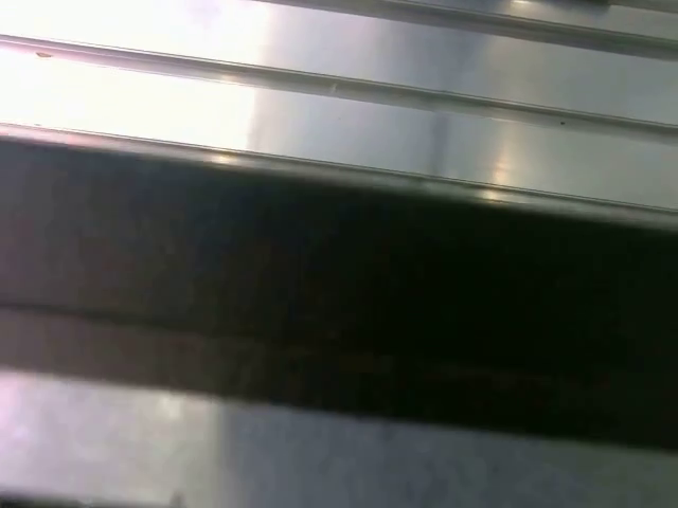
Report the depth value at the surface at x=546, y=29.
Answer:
Approx. 20 cm
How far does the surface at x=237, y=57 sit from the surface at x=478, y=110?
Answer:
Approx. 11 cm
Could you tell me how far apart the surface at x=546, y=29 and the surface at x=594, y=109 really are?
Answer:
Approx. 4 cm
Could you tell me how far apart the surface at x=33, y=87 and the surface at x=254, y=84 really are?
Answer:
Approx. 10 cm
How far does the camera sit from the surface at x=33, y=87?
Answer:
Approx. 19 cm
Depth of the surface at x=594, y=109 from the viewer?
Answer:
Approx. 20 cm
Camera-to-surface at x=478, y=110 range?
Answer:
Approx. 20 cm
